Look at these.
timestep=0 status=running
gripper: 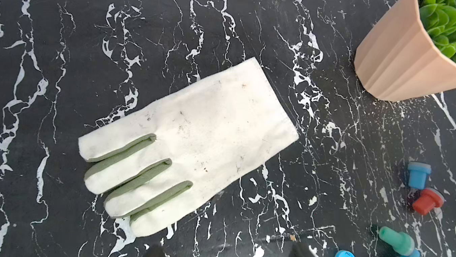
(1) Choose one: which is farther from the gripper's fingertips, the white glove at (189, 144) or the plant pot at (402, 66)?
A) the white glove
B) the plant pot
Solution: B) the plant pot
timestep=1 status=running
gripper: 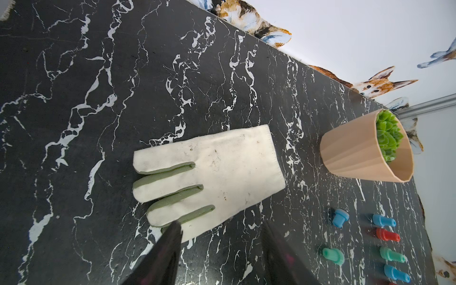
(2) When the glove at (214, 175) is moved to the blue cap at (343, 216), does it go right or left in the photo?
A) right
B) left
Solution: A) right
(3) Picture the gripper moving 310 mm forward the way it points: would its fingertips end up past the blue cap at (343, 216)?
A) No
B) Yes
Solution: B) Yes
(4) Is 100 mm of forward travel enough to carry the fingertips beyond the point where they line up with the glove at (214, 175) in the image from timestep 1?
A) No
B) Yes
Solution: A) No
